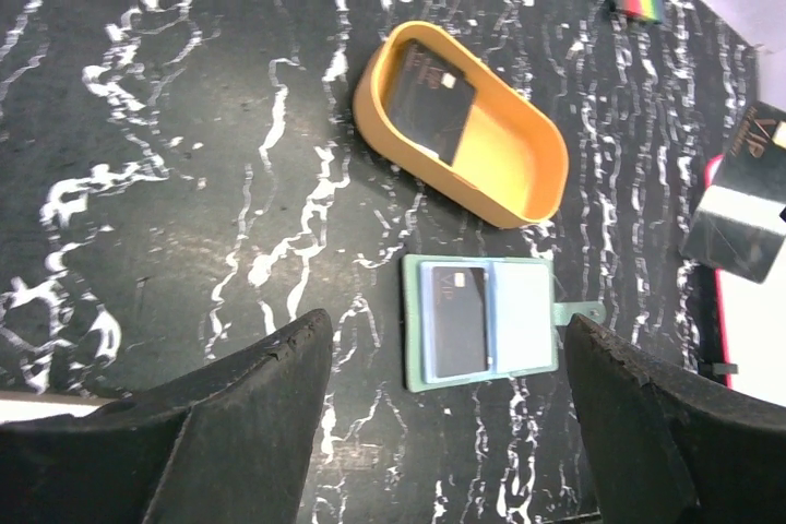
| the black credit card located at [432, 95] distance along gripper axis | 25.3 cm. |
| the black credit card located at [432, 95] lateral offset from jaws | Left: 1.4 cm. |
